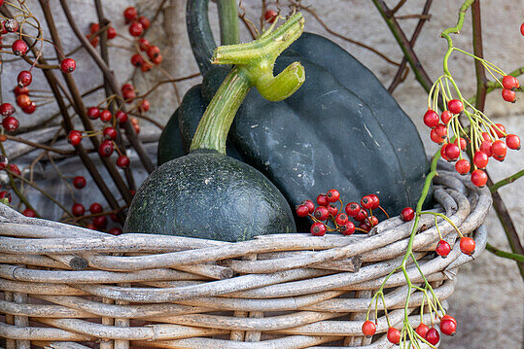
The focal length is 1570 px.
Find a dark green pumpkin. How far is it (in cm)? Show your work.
Location: (312, 125)
Edge pixels: (202, 80), (425, 170)
Apparent size = sqrt((425 - 202)**2 + (170 - 80)**2) = 240 px
True size ~ 17.9 cm
Distance = focal length * true size / apparent size = 1570 * 17.9 / 240 = 117.1 cm
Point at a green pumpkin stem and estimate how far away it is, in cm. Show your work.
Location: (249, 79)
Edge pixels: (191, 151), (302, 16)
Apparent size = sqrt((302 - 191)**2 + (151 - 16)**2) = 175 px
True size ~ 12.6 cm
Distance = focal length * true size / apparent size = 1570 * 12.6 / 175 = 113.0 cm
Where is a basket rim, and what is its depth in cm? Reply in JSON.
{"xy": [254, 245], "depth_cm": 101.4}
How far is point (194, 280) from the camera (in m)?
1.02
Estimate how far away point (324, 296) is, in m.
1.04
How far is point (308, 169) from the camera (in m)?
1.15
